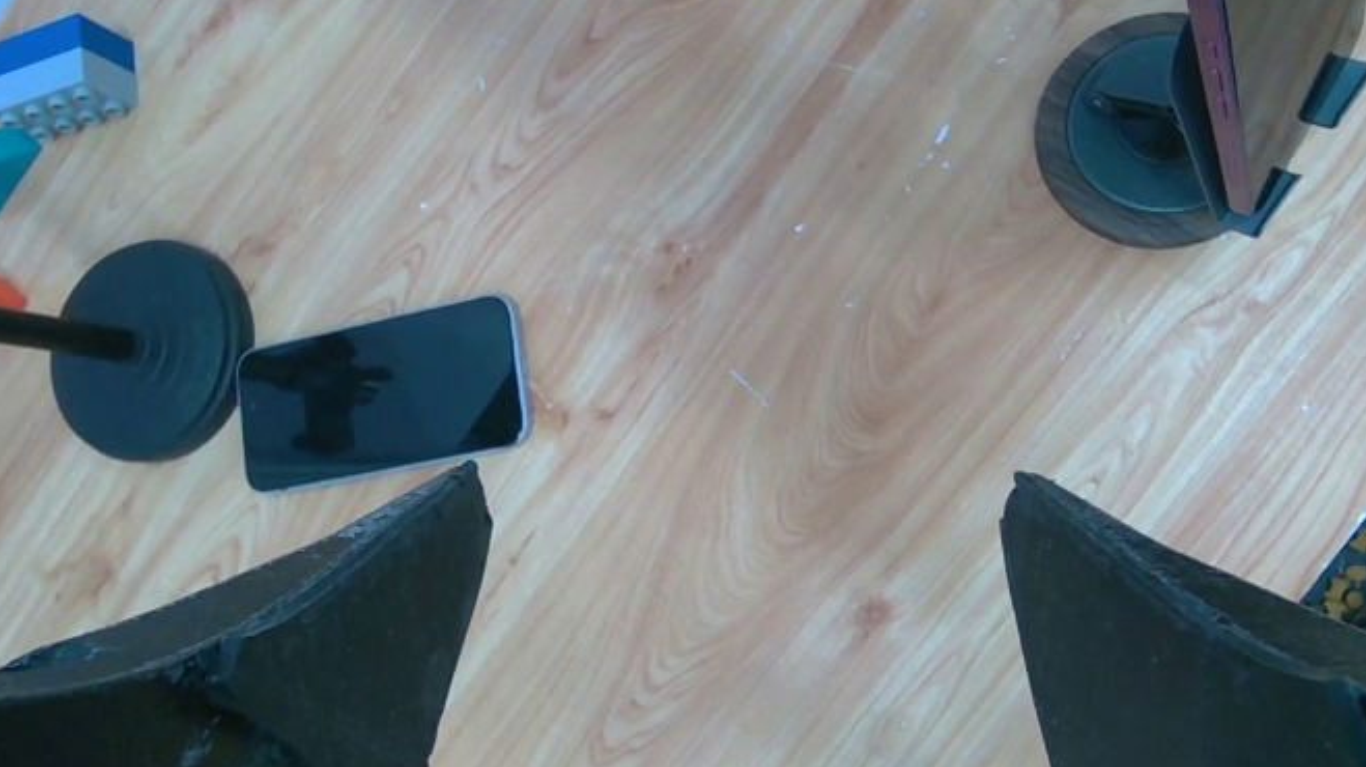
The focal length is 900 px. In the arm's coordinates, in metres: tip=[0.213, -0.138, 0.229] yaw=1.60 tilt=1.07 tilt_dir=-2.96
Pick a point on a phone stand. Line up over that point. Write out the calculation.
Phone stand: pixel (146, 341)
Where the gripper would land: (894, 507)
Offset right in the picture ≈ -0.360 m
Offset up in the picture ≈ 0.079 m
Picture right, in the arm's axes = (cos(yaw), sin(yaw)) = (cos(1.60), sin(1.60)) = (-0.029, 1.000)
Picture up, in the arm's axes = (-sin(yaw), cos(yaw)) = (-1.000, -0.029)
Move = offset right × picture right + offset up × picture up = -0.360 × (-0.029, 1.000) + 0.079 × (-1.000, -0.029) = (-0.069, -0.362) m
Goal = tip + move = (0.213, -0.138) + (-0.069, -0.362) = (0.144, -0.500) m
Length of the move = √((-0.069)² + (-0.362)²) = 0.369 m
Already lined up (within 0.02 m)? 0.369 ≥ 0.02, so no
